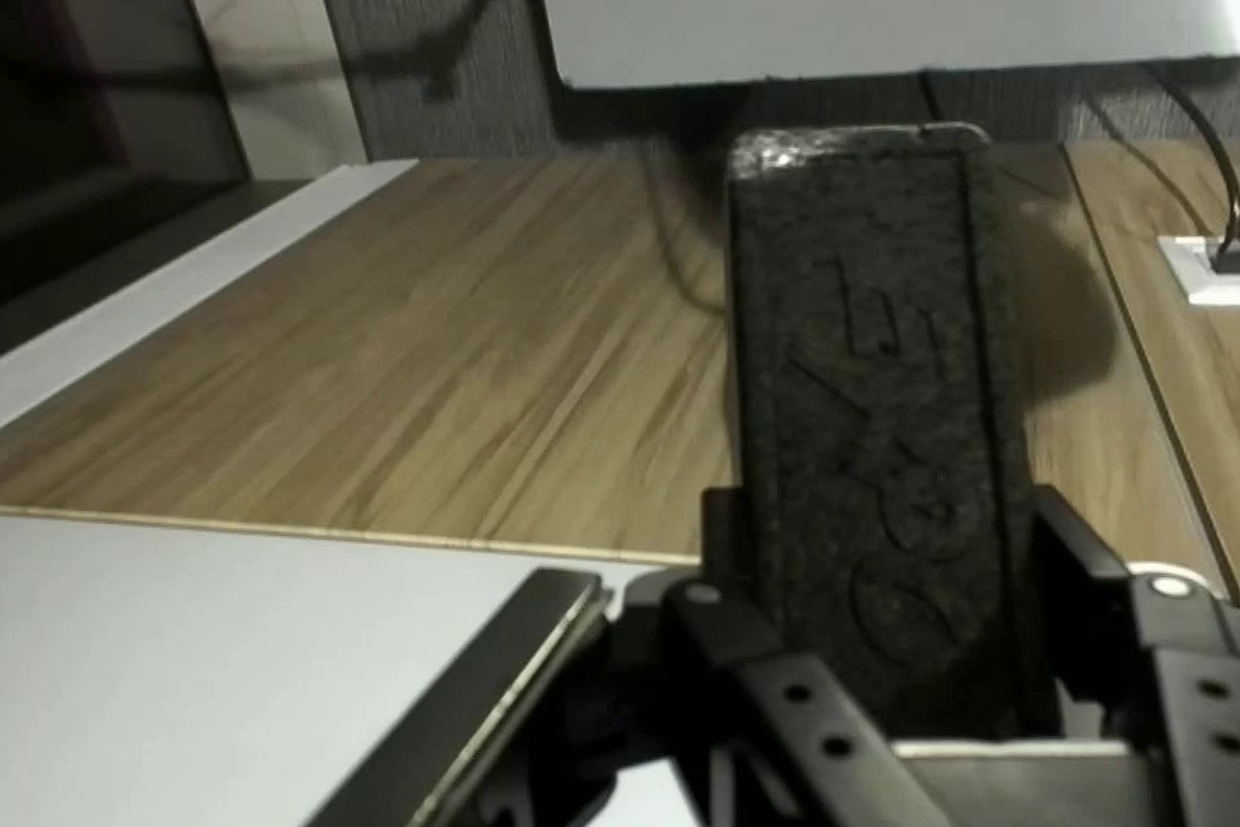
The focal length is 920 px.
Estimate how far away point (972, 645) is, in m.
0.141
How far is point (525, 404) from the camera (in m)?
0.738
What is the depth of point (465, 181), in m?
1.280
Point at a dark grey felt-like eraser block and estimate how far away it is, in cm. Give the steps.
Location: (873, 322)
Edges: (738, 447), (1020, 421)
Apparent size = sqrt((1020 - 738)**2 + (447 - 421)**2) = 283 px
Actual size ~ 4.6 cm
Depth = focal length * actual size / apparent size = 920 * 4.6 / 283 = 15.0 cm
